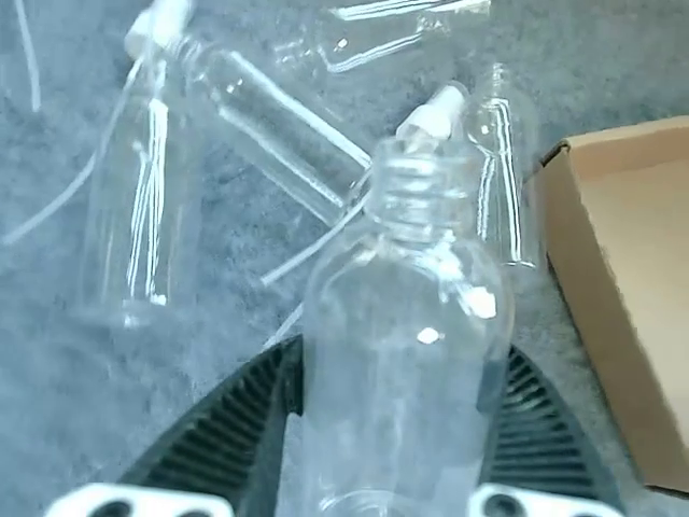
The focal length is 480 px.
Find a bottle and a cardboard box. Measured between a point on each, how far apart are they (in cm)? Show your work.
Bottle: at (142, 223), depth ≈ 21.7 cm
Cardboard box: at (616, 183), depth ≈ 26.2 cm
Difference across the image ≈ 23.6 cm
Depth difference = 26.2 - 21.7 = 4.5 cm
Total distance = sqrt(difference across the image^2 + depth difference^2) = sqrt(23.6^2 + 4.5^2) = 24.0 cm
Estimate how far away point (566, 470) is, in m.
0.08
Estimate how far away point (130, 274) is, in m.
0.21
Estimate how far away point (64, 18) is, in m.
0.25
